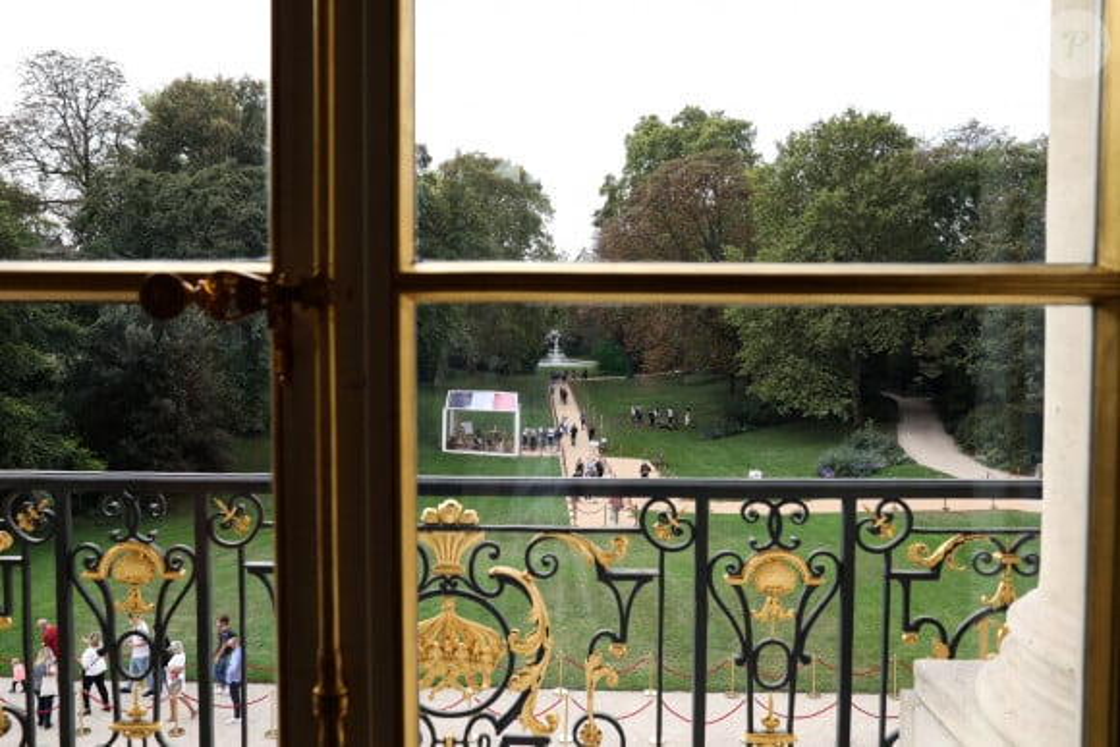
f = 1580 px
1. distance from camera to the brass window latch? Round it.
119 cm
2. How far does the camera sit from the window pane @ (725,385)? Round it.
134 cm
3. Distance of the window pane @ (725,385) relative to the brass window latch @ (238,302)? Round it.
41 cm
4. From the camera, how far is pixel (734,180)? Round it.
132 cm
5. Report the depth value at pixel (808,134). Round it.
131 cm
6. For this image, determine the depth of pixel (980,363). Round it.
132 cm
7. If you measured straight from pixel (734,180) to pixel (808,134) with a ruler, what would you get? Round it.
7 cm
